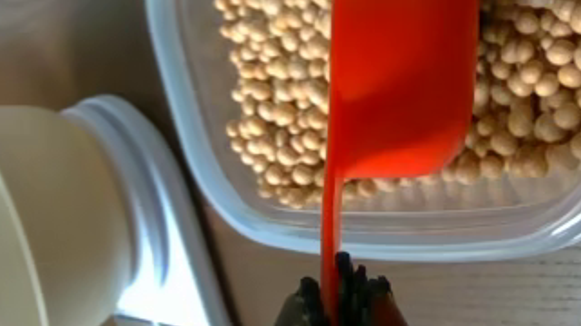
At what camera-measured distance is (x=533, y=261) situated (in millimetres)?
207

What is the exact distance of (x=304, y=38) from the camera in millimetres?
187

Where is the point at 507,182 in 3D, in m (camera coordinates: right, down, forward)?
(0.055, 0.005, 0.146)

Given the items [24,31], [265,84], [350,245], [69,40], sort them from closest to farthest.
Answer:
[350,245] → [265,84] → [69,40] → [24,31]

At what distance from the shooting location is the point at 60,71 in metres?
0.48

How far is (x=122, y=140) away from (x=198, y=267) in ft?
0.30

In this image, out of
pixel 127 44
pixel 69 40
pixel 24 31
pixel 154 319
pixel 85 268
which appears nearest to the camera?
pixel 85 268

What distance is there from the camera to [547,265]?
0.20m

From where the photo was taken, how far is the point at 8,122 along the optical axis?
336 millimetres

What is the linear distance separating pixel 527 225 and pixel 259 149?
10.3 centimetres

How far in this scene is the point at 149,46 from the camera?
1.202 ft

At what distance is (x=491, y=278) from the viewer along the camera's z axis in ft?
0.73

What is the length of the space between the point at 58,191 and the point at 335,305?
0.27 metres

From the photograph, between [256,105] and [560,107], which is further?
[256,105]

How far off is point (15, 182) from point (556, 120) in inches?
10.61

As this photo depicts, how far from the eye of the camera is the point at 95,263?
339 mm

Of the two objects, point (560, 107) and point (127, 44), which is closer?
point (560, 107)

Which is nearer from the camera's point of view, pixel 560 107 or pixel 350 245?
pixel 560 107

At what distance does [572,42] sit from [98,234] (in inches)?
11.03

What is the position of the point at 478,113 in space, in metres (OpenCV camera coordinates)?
(0.050, -0.013, 0.152)

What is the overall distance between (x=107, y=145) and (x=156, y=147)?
0.094 feet

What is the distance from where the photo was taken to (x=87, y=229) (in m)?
0.33

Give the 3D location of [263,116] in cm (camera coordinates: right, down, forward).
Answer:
(-0.9, -1.6, 20.7)
